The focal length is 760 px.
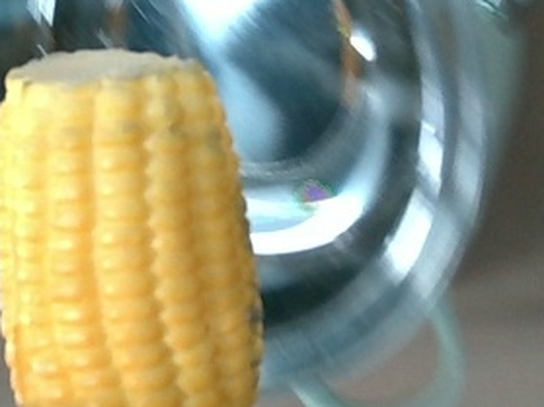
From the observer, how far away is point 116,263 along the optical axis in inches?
4.74

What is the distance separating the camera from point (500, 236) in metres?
0.378

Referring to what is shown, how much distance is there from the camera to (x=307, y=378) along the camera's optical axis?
0.291m

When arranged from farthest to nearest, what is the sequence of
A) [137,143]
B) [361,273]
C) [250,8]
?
[250,8] → [361,273] → [137,143]

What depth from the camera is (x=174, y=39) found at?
0.367 metres

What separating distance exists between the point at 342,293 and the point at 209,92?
16.4cm

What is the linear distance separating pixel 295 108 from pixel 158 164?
24.4cm

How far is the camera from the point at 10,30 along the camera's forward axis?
0.319 m

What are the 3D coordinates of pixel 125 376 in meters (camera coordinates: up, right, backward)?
(-0.028, -0.024, -0.123)

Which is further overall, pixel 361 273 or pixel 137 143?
pixel 361 273

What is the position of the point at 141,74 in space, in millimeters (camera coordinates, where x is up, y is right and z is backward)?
(22, -22, -124)

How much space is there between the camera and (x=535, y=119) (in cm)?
35.3

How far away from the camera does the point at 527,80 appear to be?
0.347 m

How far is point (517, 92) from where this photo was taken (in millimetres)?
350

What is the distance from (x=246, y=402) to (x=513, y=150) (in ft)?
0.856

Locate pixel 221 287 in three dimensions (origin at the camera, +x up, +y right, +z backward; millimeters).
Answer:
(-14, -9, -129)

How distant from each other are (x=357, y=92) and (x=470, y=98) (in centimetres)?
12.2

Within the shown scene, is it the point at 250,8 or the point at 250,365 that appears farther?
the point at 250,8

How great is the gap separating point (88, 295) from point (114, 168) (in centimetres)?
2.1

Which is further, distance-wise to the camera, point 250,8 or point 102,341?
point 250,8

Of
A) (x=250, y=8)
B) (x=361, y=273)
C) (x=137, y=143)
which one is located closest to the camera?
(x=137, y=143)

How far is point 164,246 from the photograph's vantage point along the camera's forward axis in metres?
0.122

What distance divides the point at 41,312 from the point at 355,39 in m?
0.246
